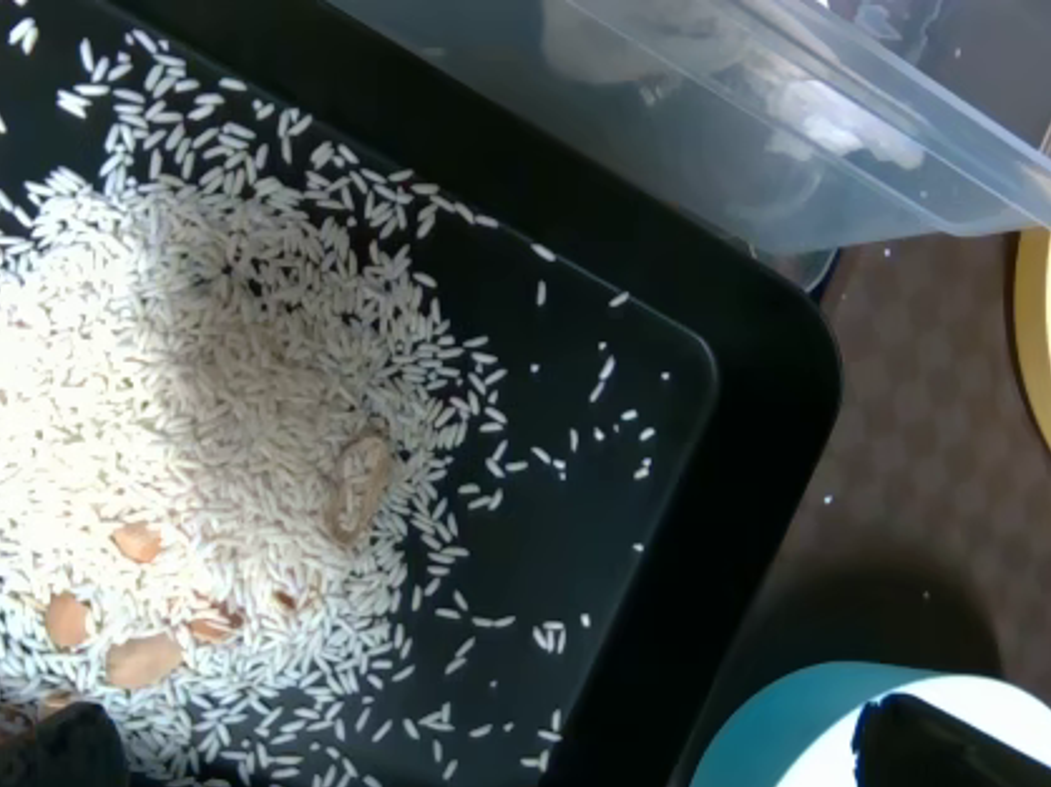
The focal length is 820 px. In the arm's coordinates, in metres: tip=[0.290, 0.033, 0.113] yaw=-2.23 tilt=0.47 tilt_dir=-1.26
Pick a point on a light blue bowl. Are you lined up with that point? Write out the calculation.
Light blue bowl: at (793, 758)
Spot straight below the gripper: (350, 552)
Offset right in the picture ≈ 0.112 m
Offset up in the picture ≈ -0.053 m
Picture right, in the arm's axes = (cos(yaw), sin(yaw)) = (cos(-2.23), sin(-2.23)) = (-0.612, -0.790)
Picture up, in the arm's axes = (-sin(yaw), cos(yaw)) = (0.790, -0.612)
Move = offset right × picture right + offset up × picture up = 0.112 × (-0.612, -0.790) + (-0.053) × (0.790, -0.612) = (-0.110, -0.056) m
New position = tip + move = (0.290, 0.033) + (-0.110, -0.056) = (0.180, -0.023) m
Distance to move = √((-0.110)² + (-0.056)²) = 0.123 m
Lined up (within 0.02 m)? 0.123 ≥ 0.02, so no
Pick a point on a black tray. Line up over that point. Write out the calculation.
Black tray: at (755, 378)
Spot straight below the gripper: (350, 552)
Offset right in the picture ≈ 0.108 m
Offset up in the picture ≈ 0.045 m
Picture right, in the arm's axes = (cos(yaw), sin(yaw)) = (cos(-2.23), sin(-2.23)) = (-0.612, -0.790)
Picture up, in the arm's axes = (-sin(yaw), cos(yaw)) = (0.790, -0.612)
Move = offset right × picture right + offset up × picture up = 0.108 × (-0.612, -0.790) + 0.045 × (0.790, -0.612) = (-0.031, -0.113) m
New position = tip + move = (0.290, 0.033) + (-0.031, -0.113) = (0.259, -0.080) m
Distance to move = √((-0.031)² + (-0.113)²) = 0.117 m
Lined up before moving (within 0.02 m)? 0.117 ≥ 0.02, so no
